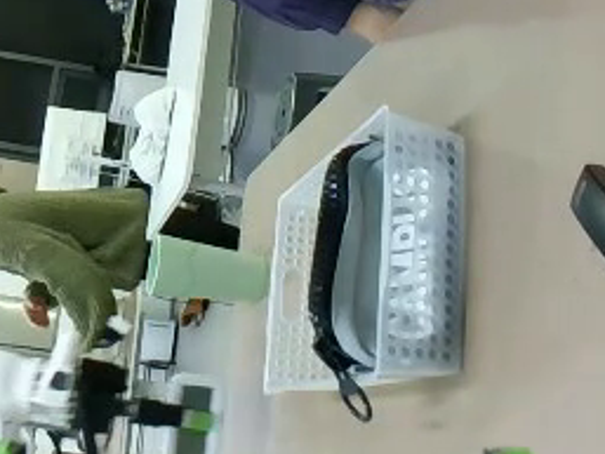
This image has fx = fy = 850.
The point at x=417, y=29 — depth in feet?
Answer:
2.6
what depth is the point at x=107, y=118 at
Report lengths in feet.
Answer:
16.8
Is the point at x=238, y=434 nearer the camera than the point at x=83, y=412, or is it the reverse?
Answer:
point at x=83, y=412
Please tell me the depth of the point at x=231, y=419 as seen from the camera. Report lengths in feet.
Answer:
4.1
